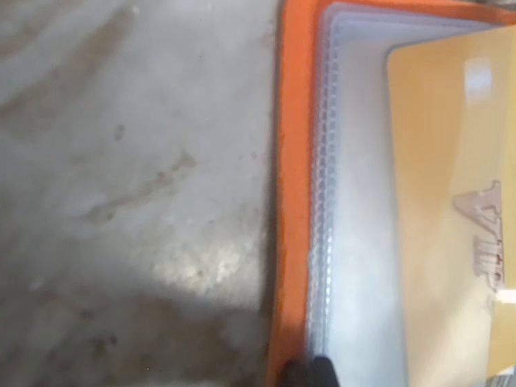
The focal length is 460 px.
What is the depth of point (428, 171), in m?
0.10
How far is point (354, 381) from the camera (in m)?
0.10
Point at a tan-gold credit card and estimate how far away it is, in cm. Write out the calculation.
Position in the image: (476, 86)
Edge pixels: (472, 34), (493, 375)
Size in pixels = √((493 - 472)² + (375 - 34)²) = 342 px
Physical size ≈ 8.5 cm
Depth = focal length · physical size / size in pixels = 460 · 8.5 / 342 = 11.4 cm
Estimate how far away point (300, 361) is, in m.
0.09
